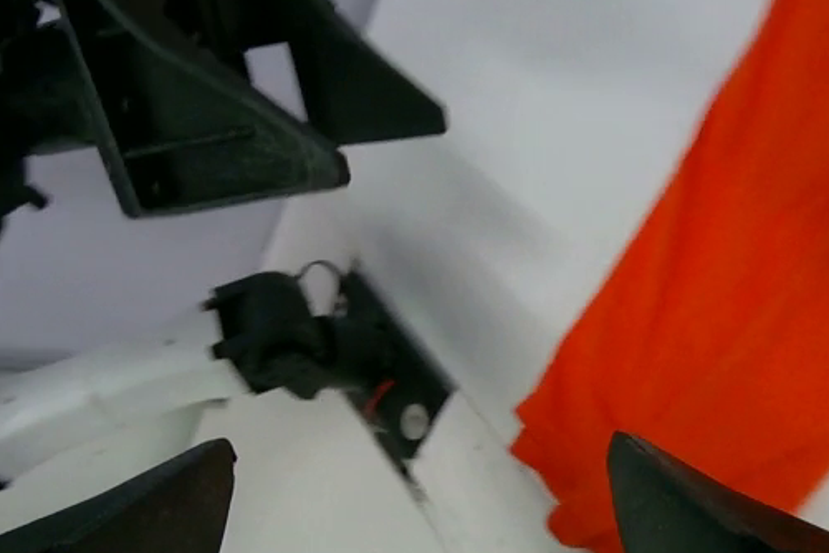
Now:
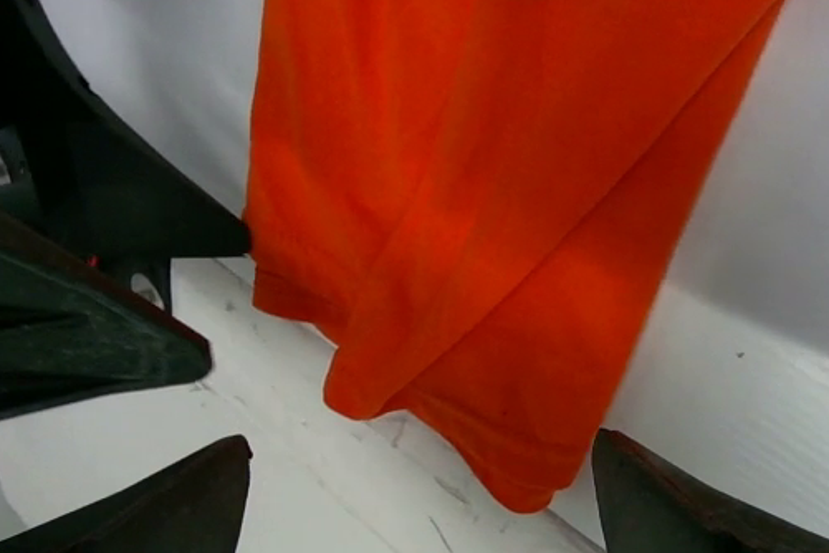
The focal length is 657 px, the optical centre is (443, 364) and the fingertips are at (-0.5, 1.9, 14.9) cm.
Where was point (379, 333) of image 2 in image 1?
[603, 495]
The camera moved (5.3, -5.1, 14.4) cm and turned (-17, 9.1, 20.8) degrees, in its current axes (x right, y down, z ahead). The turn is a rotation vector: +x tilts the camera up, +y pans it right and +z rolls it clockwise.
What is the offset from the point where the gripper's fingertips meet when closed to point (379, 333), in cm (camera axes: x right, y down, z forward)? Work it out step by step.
Same point in image 1: (603, 495)
Lens distortion: small
With the camera's turn undone = (603, 495) rotated by (17, -9.1, -20.8) degrees = (497, 256)
Disparity in x = 497 - 379 = 118 px
Pixels from centre = 497 - 443 = 54 px
Depth = (focal length · move right - pixels from centre · move ahead) / disparity = (657 · 5.3 - 54 · 14.4) / 118 = (3482.1 - 777.6) / 118 = 2704.5 / 118 = 22.9 cm
Right of the camera = (x - centre x) · depth / focal length = (379 - 443) · 22.9 / 657 = -2.2 cm
Down from the camera = (y - centre y) · depth / focal length = (333 - 364) · 22.9 / 657 = -1.1 cm
From the fingertips = (right, down, depth) - fingertips = (-2.2, -1.1, 22.9) - (-0.5, 1.9, 14.9) = (-1.7, -3.0, 8.0) cm
Would closing now pinch that exact spot? no
